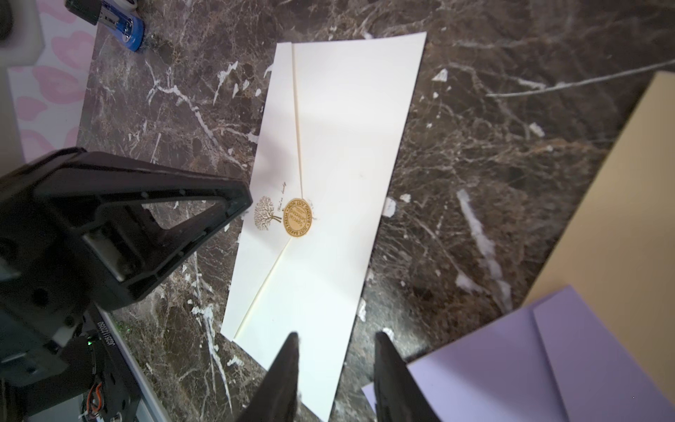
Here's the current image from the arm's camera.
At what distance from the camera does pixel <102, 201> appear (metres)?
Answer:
0.094 metres
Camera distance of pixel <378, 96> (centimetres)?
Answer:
14.0 centimetres
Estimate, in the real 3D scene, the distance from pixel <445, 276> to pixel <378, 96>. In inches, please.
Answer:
4.0 inches
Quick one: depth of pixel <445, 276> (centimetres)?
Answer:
12.0 centimetres
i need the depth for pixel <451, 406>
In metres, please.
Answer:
0.113 metres
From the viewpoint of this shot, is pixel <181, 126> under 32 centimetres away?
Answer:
Yep
